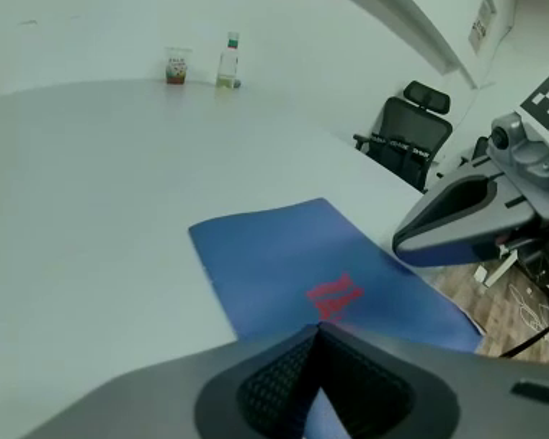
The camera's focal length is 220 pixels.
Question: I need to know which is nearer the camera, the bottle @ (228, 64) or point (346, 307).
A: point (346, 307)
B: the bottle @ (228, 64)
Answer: A

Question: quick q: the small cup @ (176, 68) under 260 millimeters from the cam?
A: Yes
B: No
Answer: B

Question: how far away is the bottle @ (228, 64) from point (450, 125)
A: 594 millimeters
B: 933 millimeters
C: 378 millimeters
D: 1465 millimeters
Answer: D

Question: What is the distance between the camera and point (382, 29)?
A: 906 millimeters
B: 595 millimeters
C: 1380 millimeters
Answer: A

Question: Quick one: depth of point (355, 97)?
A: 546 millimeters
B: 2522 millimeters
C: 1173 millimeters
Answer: C

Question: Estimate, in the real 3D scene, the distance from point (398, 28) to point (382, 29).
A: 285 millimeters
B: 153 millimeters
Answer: B

